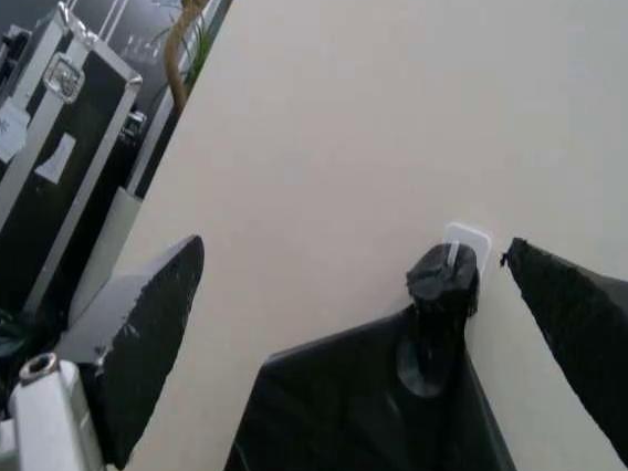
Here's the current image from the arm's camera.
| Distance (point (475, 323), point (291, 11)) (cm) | 52.1 |
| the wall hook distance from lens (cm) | 38.2 |
